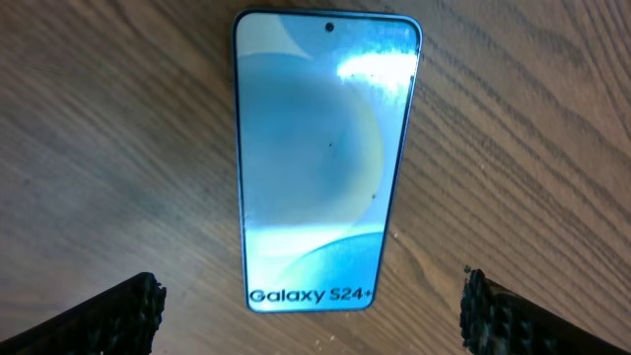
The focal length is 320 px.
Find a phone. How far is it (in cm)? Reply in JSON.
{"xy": [327, 62], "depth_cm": 13.0}
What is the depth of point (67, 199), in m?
0.154
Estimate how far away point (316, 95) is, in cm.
13.5
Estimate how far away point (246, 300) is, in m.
0.182
